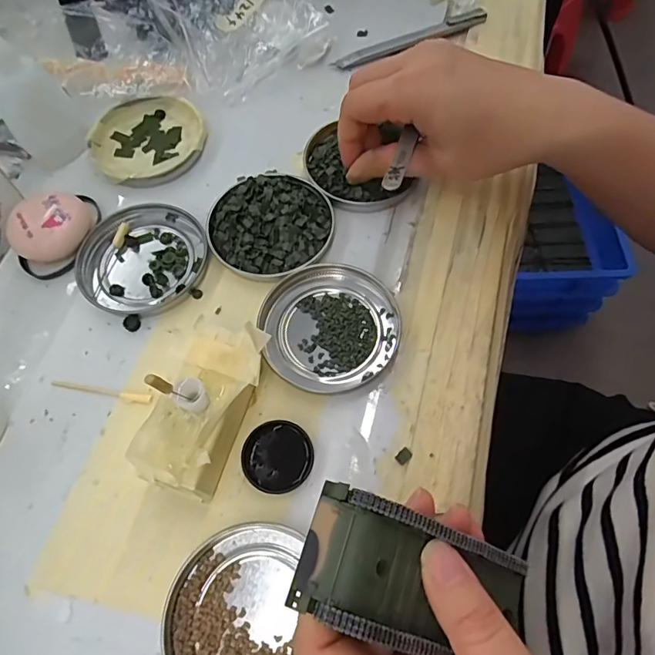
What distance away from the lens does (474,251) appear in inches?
11.84

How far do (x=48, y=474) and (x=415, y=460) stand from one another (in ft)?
0.626

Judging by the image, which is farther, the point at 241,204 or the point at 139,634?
the point at 241,204

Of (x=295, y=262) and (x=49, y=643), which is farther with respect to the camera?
(x=295, y=262)

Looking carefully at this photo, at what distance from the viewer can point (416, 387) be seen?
26.6 cm

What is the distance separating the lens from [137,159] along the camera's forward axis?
346mm

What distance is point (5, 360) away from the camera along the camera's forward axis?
28.1 cm

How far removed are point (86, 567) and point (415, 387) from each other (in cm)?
18.6

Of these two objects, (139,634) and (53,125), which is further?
(53,125)

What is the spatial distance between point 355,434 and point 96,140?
0.280m

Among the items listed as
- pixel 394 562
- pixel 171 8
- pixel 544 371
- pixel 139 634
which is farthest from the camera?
pixel 544 371

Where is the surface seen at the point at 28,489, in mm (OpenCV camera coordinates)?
(-154, 84, 251)

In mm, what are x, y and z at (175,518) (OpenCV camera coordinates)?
(-75, 95, 241)

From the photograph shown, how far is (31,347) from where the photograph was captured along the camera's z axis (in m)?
0.286

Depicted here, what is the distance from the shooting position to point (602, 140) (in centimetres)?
26.8

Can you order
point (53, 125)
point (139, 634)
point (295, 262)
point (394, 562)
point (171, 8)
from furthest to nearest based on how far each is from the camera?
point (171, 8) → point (53, 125) → point (295, 262) → point (139, 634) → point (394, 562)

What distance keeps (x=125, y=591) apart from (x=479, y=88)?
11.88 inches

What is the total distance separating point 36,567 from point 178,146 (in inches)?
10.75

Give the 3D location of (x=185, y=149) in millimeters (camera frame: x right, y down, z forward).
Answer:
(-101, -126, 345)

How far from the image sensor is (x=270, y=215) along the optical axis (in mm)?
304

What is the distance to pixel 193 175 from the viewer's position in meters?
0.337

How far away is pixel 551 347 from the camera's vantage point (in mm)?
993

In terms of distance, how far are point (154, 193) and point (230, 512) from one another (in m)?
0.214
